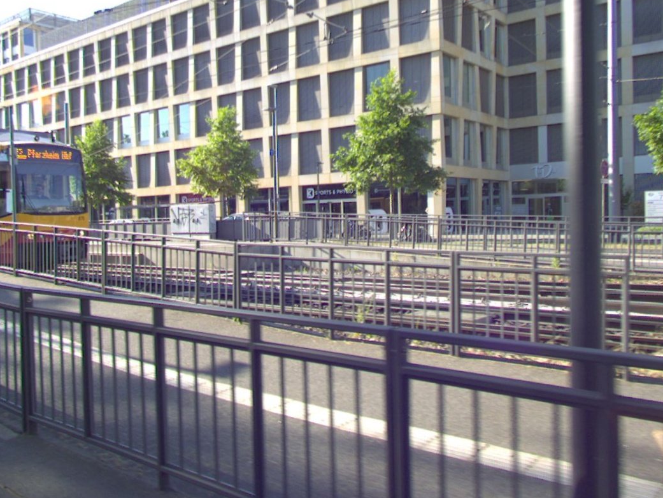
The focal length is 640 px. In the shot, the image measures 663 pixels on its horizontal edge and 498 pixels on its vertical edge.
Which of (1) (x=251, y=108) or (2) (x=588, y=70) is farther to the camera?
(1) (x=251, y=108)

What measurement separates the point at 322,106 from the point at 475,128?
10.3 metres

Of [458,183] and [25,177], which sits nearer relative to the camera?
[25,177]

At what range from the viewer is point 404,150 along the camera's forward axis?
105 ft

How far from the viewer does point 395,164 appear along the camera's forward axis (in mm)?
31880

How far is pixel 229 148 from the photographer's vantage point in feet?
136

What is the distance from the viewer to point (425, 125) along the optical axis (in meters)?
33.5

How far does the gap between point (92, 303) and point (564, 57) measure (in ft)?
26.1

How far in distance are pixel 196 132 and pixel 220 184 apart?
14.3 metres

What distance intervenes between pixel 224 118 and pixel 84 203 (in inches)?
968

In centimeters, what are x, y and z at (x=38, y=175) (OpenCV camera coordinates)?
(-707, -172, 1469)

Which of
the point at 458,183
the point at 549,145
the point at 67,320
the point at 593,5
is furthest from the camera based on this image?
the point at 458,183

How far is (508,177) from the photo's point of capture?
4774cm

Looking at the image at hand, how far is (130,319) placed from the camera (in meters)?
7.77

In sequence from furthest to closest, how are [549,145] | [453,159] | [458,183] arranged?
[458,183] → [549,145] → [453,159]

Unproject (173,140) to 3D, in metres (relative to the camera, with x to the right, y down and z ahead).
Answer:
(-13.55, -9.04, 53.13)

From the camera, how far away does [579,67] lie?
6.92 feet

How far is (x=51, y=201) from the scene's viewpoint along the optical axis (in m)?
16.2

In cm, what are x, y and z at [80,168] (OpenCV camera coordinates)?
(-644, -199, 1570)

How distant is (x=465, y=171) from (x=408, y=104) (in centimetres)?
1025

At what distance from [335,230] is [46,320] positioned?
11053mm

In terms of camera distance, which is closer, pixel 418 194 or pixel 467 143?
pixel 418 194

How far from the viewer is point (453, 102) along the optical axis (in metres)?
41.0
